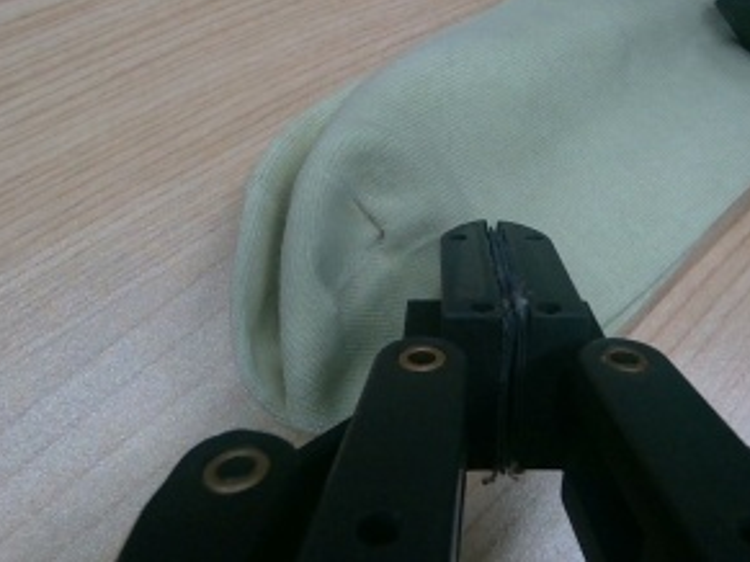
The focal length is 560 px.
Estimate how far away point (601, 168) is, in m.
0.128
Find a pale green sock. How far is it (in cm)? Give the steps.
Pixel: (583, 117)
Opposite edges: (475, 20), (646, 296)
Size in pixels = √((646 - 475)² + (296 - 20)²) = 325 px
True size ≈ 7.5 cm
Depth = focal length · true size / size in pixels = 560 · 7.5 / 325 = 12.9 cm
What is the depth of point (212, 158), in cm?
12.1
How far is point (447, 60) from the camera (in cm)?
12.0
